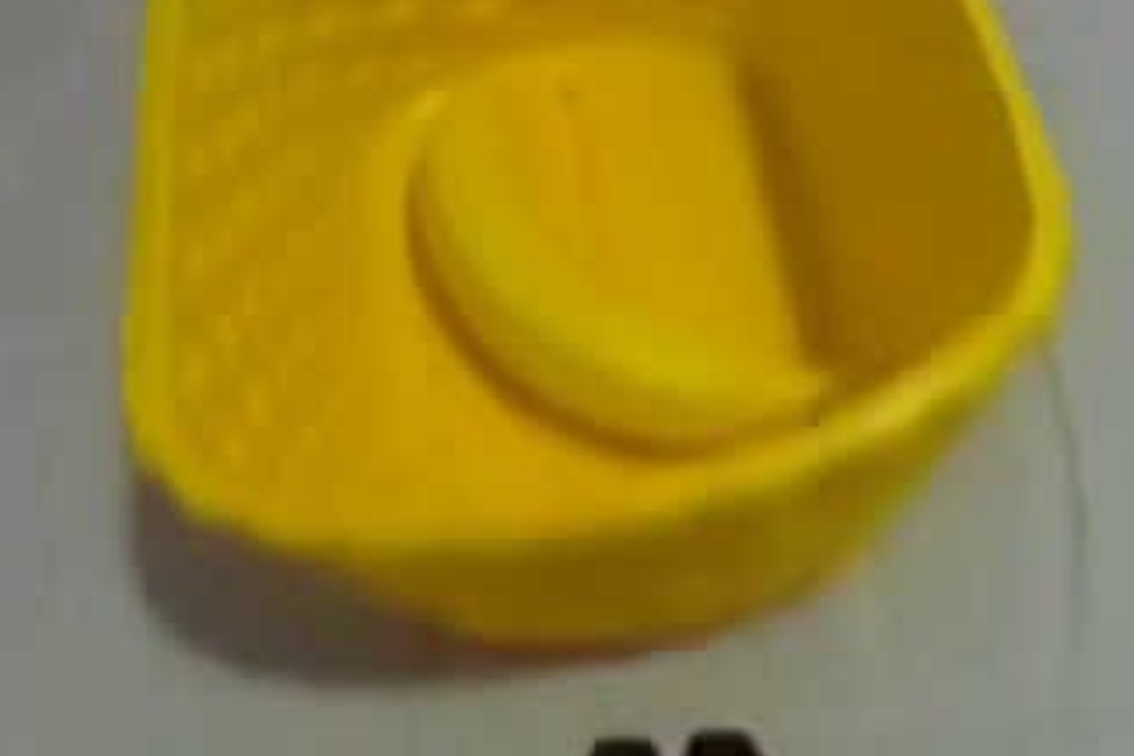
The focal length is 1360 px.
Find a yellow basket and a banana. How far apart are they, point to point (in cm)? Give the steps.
Yellow basket: at (264, 358), depth ≈ 32.8 cm
Banana: at (589, 292), depth ≈ 38.4 cm
Offset across the image ≈ 8.3 cm
Depth offset = 38.4 − 32.8 = 5.6 cm
Total distance = √(offset across the image² + depth offset²) = √(8.3² + 5.6²) = 10.0 cm
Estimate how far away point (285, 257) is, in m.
0.359
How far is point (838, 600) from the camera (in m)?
0.352
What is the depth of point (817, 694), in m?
0.342
